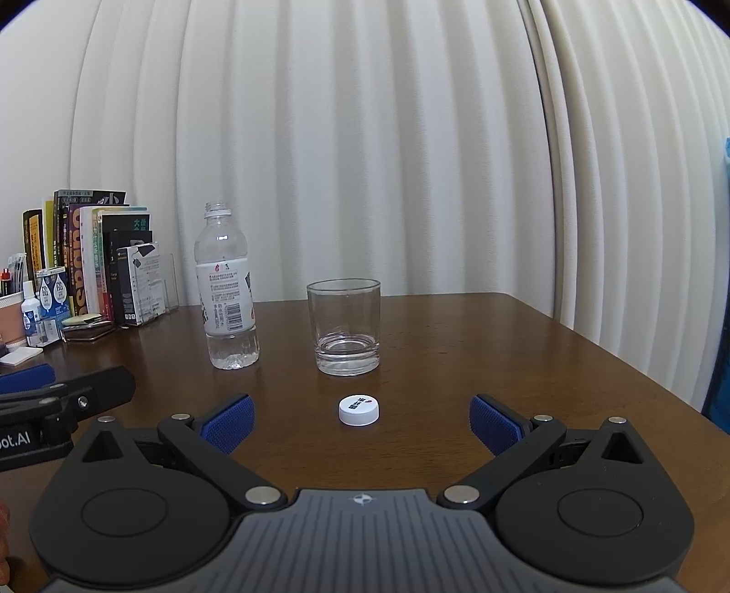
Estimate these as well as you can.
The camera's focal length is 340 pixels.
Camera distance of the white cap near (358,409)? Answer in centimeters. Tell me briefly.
Around 23.3 cm.
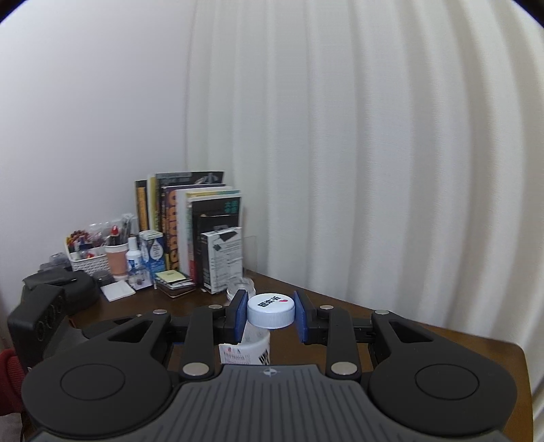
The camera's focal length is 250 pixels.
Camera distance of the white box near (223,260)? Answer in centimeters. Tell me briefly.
Around 59.0 cm.
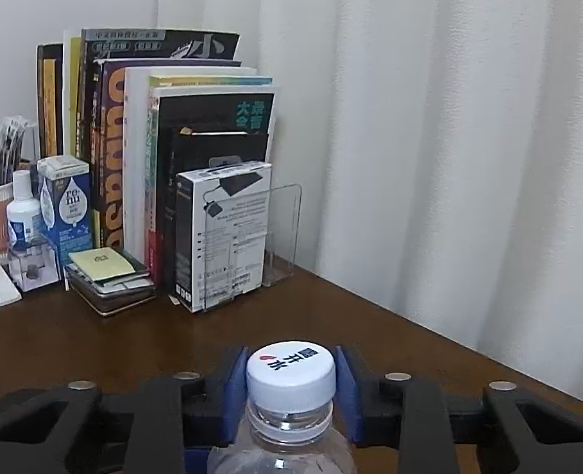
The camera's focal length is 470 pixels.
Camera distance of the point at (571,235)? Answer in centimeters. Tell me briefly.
Around 40.1 cm.
